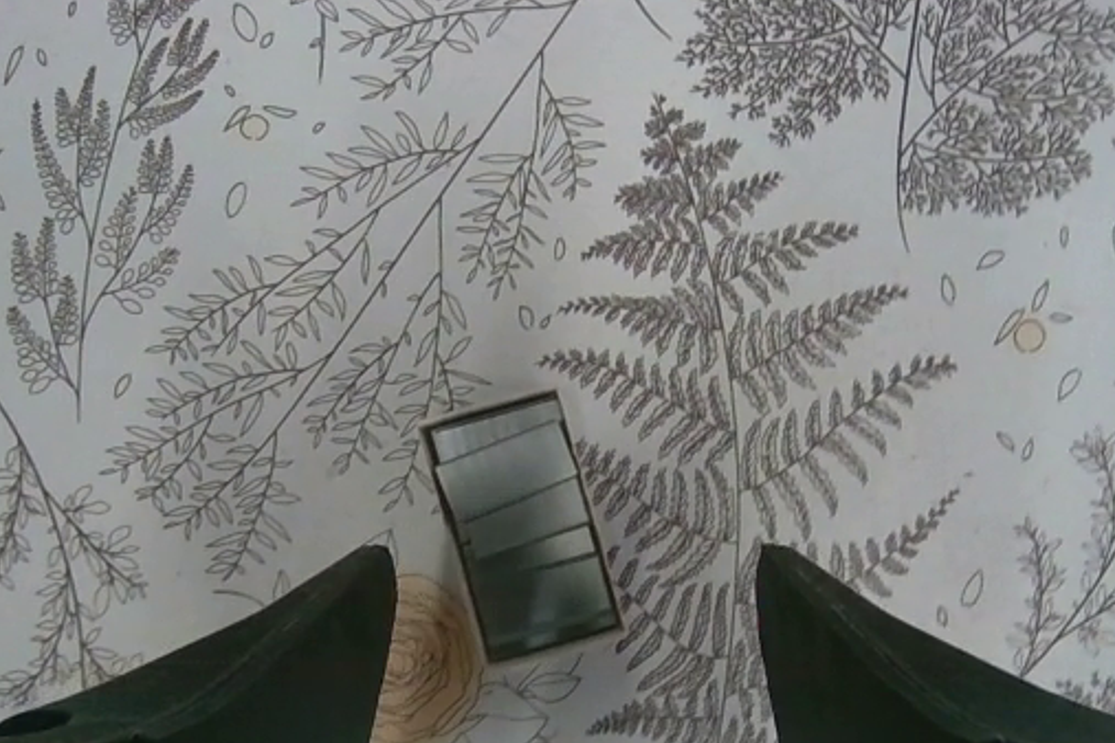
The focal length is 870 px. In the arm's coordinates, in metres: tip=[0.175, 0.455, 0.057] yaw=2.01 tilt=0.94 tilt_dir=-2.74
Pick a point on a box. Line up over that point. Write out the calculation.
Box: pixel (515, 500)
Going straight down, the gripper lands at: (566, 558)
Gap right in the image ≈ -0.011 m
Gap up in the image ≈ 0.013 m
Image right, in the arm's axes = (cos(yaw), sin(yaw)) = (cos(2.01), sin(2.01)) = (-0.425, 0.905)
Image up, in the arm's axes = (-sin(yaw), cos(yaw)) = (-0.905, -0.425)
Move = gap right × image right + gap up × image up = -0.011 × (-0.425, 0.905) + 0.013 × (-0.905, -0.425) = (-0.007, -0.015) m
Goal = tip + move = (0.175, 0.455) + (-0.007, -0.015) = (0.168, 0.440) m
Length of the move = √((-0.007)² + (-0.015)²) = 0.017 m
Lined up before moving (within 0.02 m)? 0.017 < 0.02, so yes
